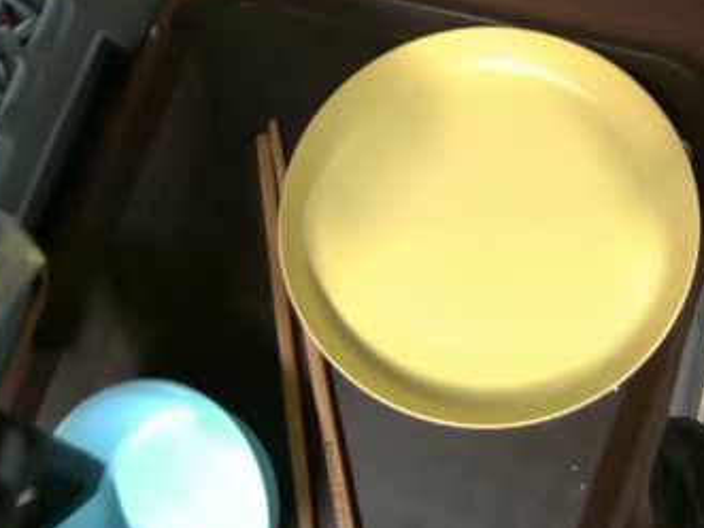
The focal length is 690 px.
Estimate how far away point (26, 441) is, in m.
0.229
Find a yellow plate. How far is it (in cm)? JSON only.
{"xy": [490, 213], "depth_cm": 33.1}
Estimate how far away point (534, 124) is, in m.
0.334
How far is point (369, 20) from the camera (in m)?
0.375
